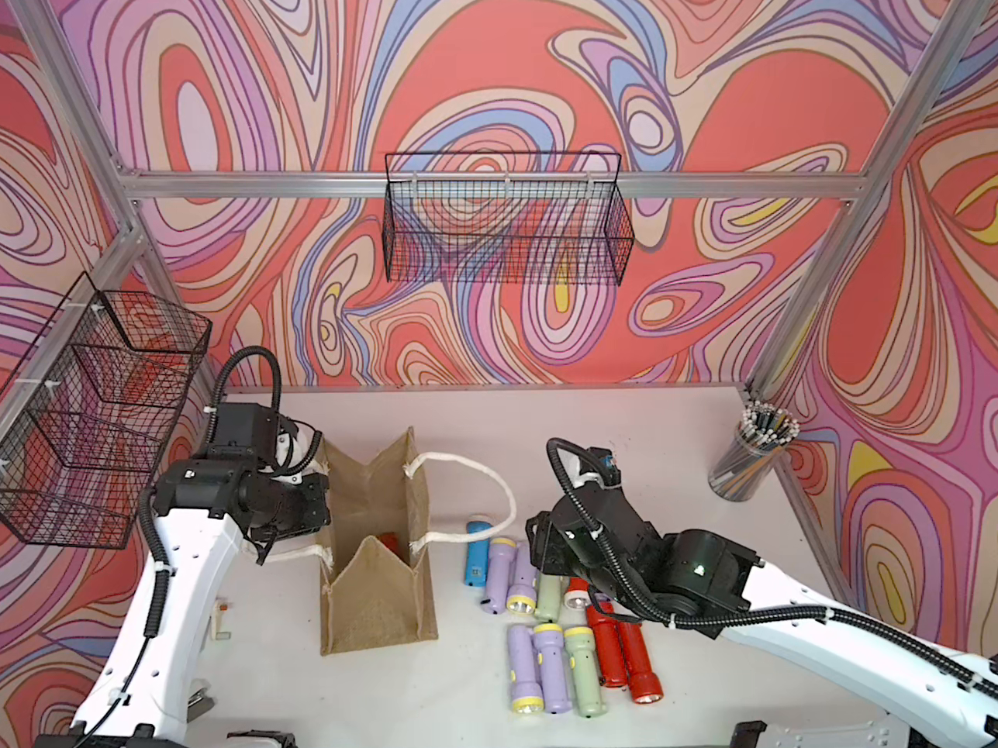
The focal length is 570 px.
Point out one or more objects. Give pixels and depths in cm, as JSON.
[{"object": "blue flashlight", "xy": [477, 567], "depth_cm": 93.3}, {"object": "brown burlap tote bag", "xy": [376, 583], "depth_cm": 78.1}, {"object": "aluminium frame post", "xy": [142, 224], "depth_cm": 94.6}, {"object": "red white flashlight", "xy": [574, 611], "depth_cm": 90.4}, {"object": "metal cup with pencils", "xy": [763, 432], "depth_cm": 91.9}, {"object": "red flashlight", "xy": [609, 637], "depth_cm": 85.5}]
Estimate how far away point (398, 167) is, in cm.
91.1
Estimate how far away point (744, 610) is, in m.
0.46
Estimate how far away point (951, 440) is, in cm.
76.7
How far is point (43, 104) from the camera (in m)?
0.77
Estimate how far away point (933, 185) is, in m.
0.81
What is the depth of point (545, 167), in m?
0.92
